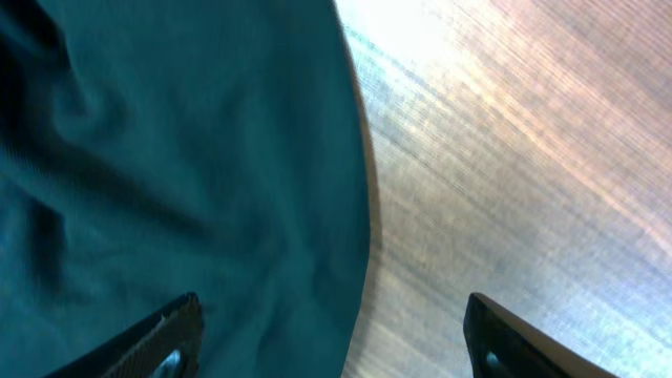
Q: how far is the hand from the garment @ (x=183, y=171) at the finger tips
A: 4.1 in
